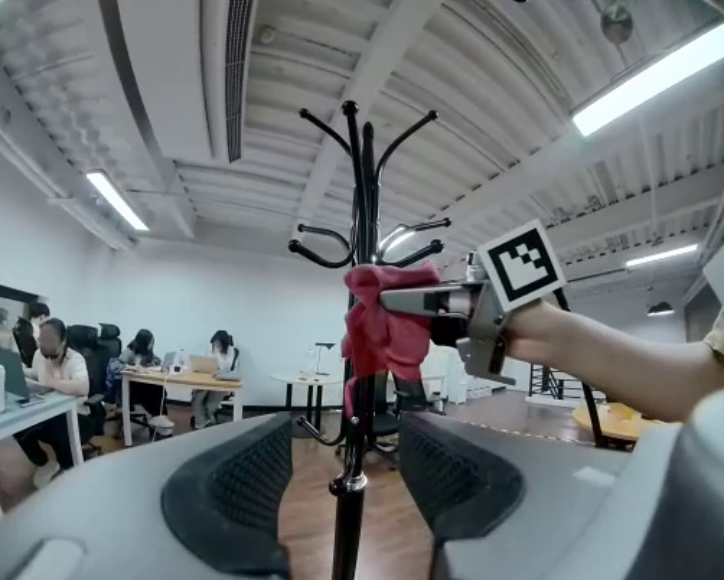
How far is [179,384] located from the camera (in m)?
1.442

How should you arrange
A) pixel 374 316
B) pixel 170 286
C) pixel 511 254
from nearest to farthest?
1. pixel 511 254
2. pixel 374 316
3. pixel 170 286

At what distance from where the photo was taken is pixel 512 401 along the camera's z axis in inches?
158.70

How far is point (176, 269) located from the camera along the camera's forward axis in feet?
8.746

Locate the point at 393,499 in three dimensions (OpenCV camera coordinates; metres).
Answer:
(0.272, 1.588, 1.230)

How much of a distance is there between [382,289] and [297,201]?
2782mm

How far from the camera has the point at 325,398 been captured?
10.335 ft

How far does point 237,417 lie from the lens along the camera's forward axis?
1.589 meters

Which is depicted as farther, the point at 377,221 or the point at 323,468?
the point at 323,468

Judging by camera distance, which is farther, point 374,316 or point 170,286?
point 170,286

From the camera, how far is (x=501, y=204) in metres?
2.111

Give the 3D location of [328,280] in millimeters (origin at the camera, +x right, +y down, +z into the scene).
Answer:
(-570, -164, 3654)

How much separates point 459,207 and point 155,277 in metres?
4.364

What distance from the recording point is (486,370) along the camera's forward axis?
0.215m

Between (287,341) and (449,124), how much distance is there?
3268mm

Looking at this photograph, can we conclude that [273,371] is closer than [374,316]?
No

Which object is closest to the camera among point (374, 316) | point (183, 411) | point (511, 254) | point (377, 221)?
point (511, 254)

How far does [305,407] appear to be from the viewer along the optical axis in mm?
2999

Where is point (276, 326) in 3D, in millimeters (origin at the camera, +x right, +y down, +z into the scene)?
(-1305, 550, 3123)

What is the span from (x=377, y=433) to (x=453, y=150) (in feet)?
8.866

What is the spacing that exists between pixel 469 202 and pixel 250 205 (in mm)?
2776

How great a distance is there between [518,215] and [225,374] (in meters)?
4.027

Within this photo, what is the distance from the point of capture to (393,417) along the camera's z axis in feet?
6.700
